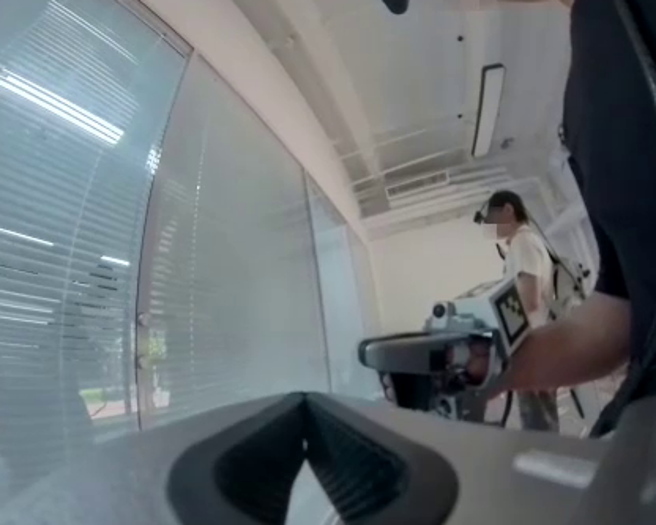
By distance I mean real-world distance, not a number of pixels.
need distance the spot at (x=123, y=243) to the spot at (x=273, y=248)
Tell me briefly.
Around 26.4 in.

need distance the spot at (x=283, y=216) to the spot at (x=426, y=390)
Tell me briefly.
Around 44.0 in.

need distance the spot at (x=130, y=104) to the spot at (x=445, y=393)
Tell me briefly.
Around 37.0 in.

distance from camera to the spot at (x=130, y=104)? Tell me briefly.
18.9 in.

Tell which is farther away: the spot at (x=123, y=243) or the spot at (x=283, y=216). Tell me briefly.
The spot at (x=283, y=216) is the more distant one.

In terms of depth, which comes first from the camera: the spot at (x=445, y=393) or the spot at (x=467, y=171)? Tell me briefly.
the spot at (x=445, y=393)

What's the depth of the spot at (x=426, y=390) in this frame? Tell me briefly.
Approximately 8.7 in.

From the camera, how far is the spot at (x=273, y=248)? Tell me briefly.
Roughly 41.9 in from the viewpoint.

